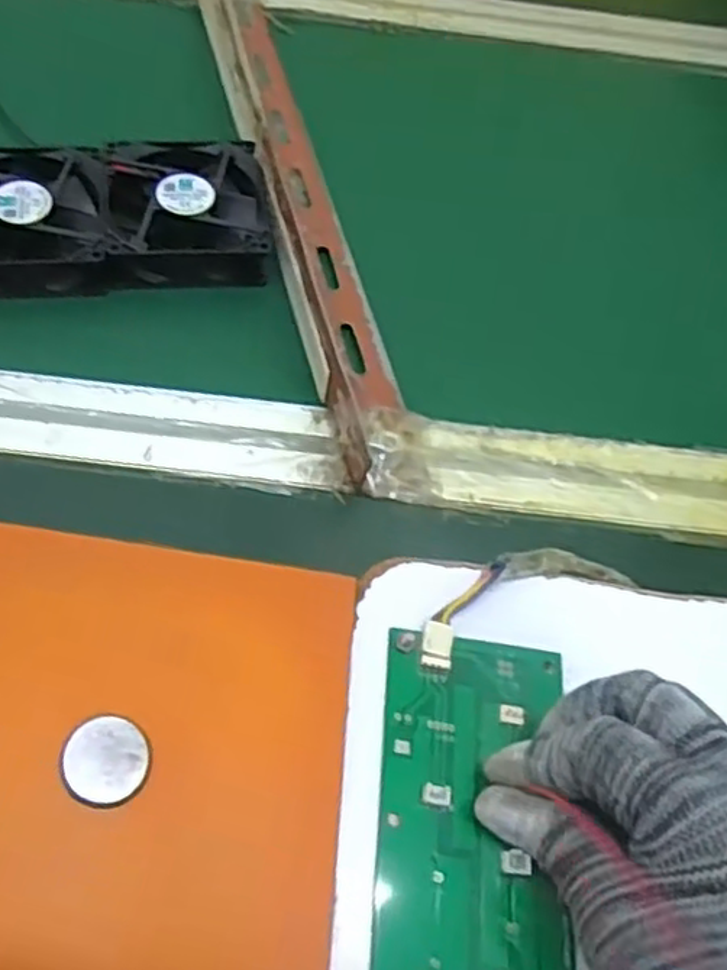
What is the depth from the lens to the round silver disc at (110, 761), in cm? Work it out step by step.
Edge pixels: (104, 714), (104, 809)
True span across the line of sight ≈ 3.2 cm
Span in pixels = 809 - 714 = 95 px
Focal length ≈ 860 px
Distance = focal length · true span / span in pixels = 860 · 3.2 / 95 = 29.0 cm
